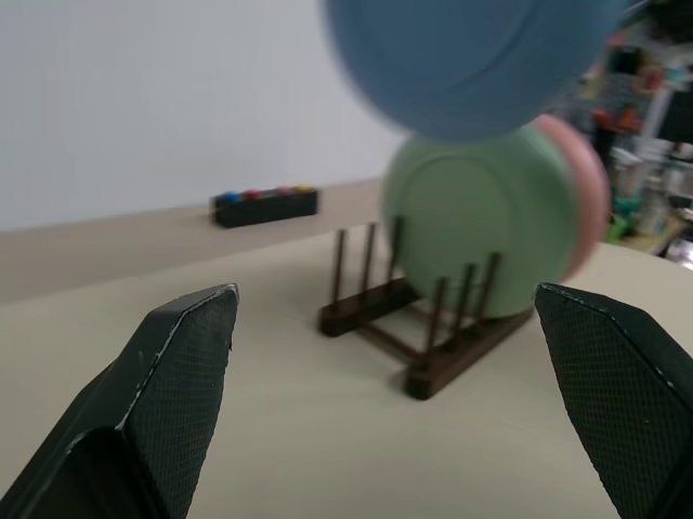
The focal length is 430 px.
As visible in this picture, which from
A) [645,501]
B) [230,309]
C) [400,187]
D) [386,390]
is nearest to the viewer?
[645,501]

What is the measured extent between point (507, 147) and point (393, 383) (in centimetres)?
20.2

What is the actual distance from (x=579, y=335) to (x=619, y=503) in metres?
0.029

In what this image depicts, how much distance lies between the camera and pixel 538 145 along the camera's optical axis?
12.45 inches

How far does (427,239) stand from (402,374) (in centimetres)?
13.1

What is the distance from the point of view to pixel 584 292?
8.7cm

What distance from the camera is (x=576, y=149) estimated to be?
1.190 feet

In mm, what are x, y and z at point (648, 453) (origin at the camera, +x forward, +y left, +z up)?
(65, -46, -30)

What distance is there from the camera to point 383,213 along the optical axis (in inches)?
17.00

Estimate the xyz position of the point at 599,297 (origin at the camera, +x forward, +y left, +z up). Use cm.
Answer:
(8.1, -4.8, -0.7)

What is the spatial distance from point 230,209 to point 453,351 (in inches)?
15.67

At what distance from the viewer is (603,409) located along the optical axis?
0.247 ft

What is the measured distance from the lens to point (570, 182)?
0.317m

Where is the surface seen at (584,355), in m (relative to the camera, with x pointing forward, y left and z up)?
(0.081, -0.046, -0.018)

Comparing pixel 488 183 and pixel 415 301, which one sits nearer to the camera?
pixel 488 183

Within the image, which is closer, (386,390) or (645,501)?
(645,501)

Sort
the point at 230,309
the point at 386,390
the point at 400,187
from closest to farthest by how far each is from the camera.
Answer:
the point at 230,309, the point at 386,390, the point at 400,187

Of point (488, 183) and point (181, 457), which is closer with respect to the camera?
point (181, 457)

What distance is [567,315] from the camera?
0.285 feet

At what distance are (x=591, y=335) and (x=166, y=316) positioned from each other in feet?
0.254

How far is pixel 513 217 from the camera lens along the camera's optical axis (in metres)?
0.337

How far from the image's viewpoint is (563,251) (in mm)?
336

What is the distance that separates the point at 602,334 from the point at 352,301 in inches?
13.07
